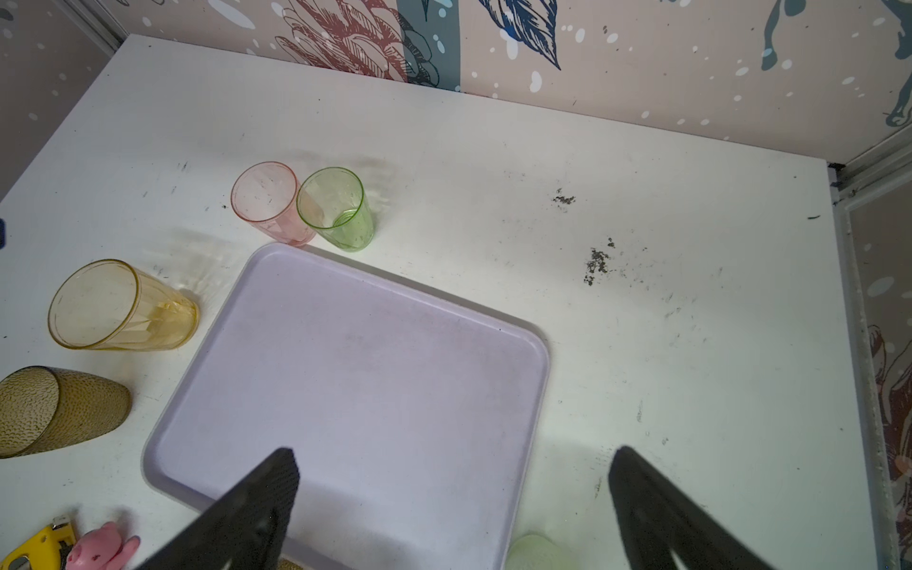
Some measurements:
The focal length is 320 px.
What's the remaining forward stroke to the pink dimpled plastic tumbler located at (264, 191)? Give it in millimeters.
332 millimetres
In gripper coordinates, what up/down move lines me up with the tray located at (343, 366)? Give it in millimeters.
159 millimetres down
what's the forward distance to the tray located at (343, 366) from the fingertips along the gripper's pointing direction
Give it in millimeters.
222 millimetres
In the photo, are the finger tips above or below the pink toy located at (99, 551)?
above
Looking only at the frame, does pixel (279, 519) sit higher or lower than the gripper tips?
lower
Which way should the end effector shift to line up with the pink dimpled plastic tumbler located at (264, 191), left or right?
left
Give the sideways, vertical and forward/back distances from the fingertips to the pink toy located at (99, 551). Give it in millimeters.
326 millimetres to the left; 256 millimetres down; 100 millimetres forward
